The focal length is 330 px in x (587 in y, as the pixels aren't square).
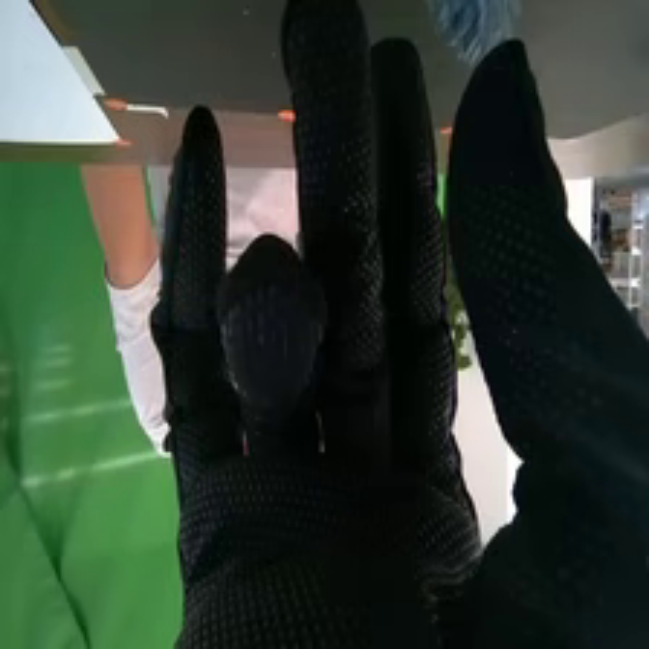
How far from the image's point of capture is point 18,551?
3.295 ft

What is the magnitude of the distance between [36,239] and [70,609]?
0.749 m

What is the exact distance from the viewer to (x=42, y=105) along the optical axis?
181 millimetres

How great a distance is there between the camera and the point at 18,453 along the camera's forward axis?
0.931m

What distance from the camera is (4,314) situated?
31.93 inches

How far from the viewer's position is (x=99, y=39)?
13.6 cm

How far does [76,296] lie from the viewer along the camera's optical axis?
2.929 feet

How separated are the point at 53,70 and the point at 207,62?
72mm

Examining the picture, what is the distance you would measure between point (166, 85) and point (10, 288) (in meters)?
0.939

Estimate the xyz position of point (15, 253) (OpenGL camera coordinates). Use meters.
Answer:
(-0.755, 0.094, -0.788)

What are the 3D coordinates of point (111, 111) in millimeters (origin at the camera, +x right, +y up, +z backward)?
(-127, 70, -191)

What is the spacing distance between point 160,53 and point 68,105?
7.8cm

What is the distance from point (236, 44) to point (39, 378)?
107.9 centimetres

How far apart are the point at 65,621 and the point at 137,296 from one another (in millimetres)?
997

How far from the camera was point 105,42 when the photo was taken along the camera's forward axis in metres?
0.138

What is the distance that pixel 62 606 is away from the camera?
3.588 feet

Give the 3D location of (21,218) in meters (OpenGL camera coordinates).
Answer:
(-0.731, 0.139, -0.777)

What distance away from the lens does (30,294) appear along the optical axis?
829 mm
